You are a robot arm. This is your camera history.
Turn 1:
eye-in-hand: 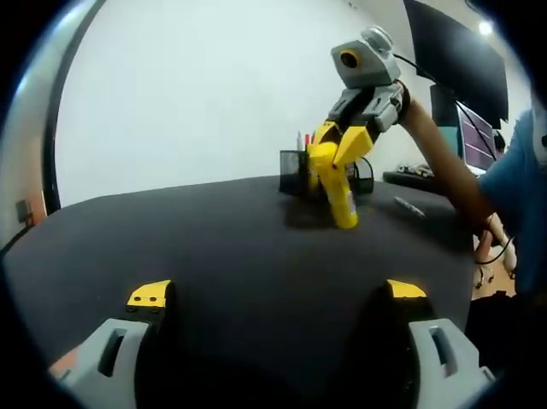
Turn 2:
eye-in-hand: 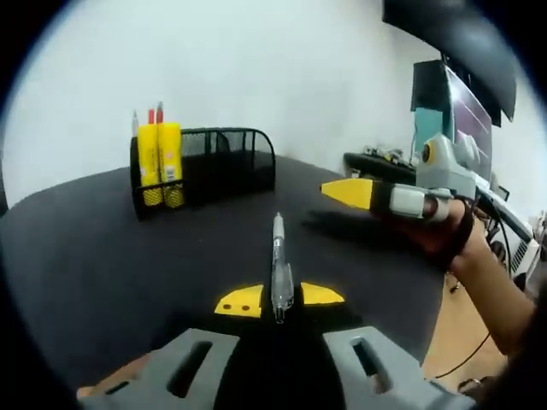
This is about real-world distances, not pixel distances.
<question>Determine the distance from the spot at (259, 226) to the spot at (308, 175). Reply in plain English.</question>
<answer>26.1 cm</answer>
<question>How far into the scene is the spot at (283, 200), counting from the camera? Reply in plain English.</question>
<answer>27.1 cm, roughly.</answer>
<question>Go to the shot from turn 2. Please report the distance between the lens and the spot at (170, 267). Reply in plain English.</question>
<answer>12.5 cm from the camera.</answer>
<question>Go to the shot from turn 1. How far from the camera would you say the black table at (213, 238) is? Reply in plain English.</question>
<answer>About 19.2 cm.</answer>
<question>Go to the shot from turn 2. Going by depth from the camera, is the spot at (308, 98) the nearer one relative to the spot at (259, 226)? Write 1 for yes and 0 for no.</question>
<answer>0</answer>
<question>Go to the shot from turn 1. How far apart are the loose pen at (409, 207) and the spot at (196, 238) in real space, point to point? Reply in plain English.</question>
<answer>Best guess: 37.6 cm.</answer>
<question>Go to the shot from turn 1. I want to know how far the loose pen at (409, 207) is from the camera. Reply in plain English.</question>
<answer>Its depth is about 29.5 cm.</answer>
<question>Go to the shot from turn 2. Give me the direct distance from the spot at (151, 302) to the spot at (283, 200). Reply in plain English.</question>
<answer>Approximately 21.9 cm.</answer>
